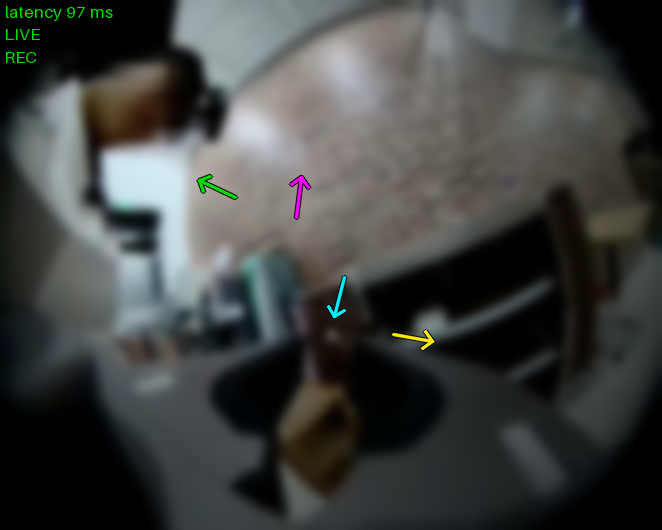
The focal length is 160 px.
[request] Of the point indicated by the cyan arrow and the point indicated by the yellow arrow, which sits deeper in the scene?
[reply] It's the point indicated by the cyan arrow.
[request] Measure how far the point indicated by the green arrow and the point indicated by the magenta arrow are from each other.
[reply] They're about 2565 millimetres apart.
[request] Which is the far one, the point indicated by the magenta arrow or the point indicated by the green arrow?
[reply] the point indicated by the green arrow
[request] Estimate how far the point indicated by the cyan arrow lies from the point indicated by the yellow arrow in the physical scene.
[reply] They're about 358 millimetres apart.
